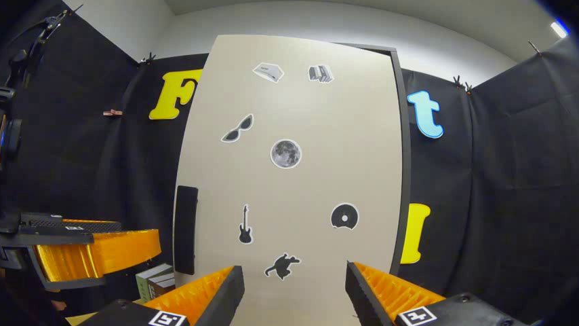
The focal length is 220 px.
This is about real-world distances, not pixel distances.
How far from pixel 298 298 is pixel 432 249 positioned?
2.527 ft

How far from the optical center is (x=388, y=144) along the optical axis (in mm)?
316

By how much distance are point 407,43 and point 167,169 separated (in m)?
1.500

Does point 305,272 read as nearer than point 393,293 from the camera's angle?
No

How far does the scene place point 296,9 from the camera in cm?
109.0

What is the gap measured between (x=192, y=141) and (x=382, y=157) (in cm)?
30.6

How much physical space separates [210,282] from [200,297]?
0.019 metres

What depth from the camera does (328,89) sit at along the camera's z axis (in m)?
0.338

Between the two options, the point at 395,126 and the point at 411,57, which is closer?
the point at 395,126

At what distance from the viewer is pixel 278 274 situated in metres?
0.275

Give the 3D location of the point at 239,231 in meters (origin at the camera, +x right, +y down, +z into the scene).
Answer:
(-0.072, 0.112, 0.292)

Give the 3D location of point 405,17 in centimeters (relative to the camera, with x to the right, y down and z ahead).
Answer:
(81.7, -117.5, 104.6)

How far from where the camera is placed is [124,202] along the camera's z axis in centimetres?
80.0

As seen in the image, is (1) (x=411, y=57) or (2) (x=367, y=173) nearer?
(2) (x=367, y=173)

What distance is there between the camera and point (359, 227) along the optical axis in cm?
28.7

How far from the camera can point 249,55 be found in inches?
14.50

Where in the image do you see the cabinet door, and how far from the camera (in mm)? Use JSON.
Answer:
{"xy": [295, 190], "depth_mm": 300}

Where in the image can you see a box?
[157, 282]

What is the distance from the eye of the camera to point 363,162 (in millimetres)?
309
